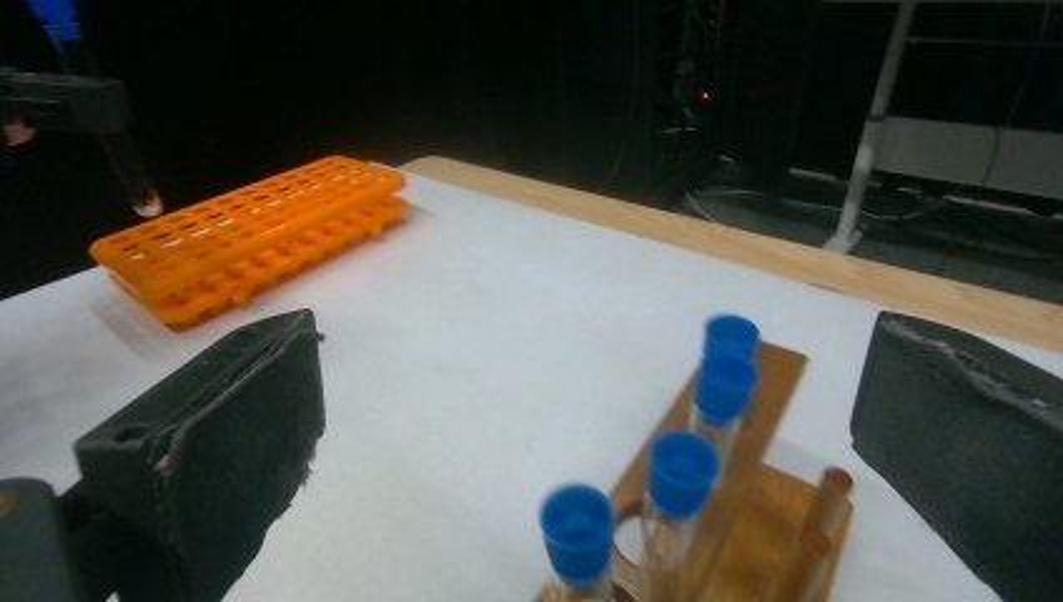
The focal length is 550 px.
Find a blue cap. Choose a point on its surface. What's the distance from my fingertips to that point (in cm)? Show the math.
Where the fingertips would meet: pixel (573, 332), depth: about 11.2 cm
Blue cap: pixel (685, 460), depth: about 13.3 cm
Forward = object depth - fingertip depth = 13.3 - 11.2 = 2.1 cm
Right of the fingertips: about 2.9 cm
Down from the fingertips: about 3.3 cm
Total distance = sqrt(forward^2 + right^2 + down^2) = sqrt(2.1^2 + 2.9^2 + 3.3^2) = 4.9 cm
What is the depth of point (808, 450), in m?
0.28
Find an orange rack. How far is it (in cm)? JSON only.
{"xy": [201, 257], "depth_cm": 41.0}
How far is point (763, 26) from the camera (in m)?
1.64
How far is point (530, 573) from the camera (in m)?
0.24
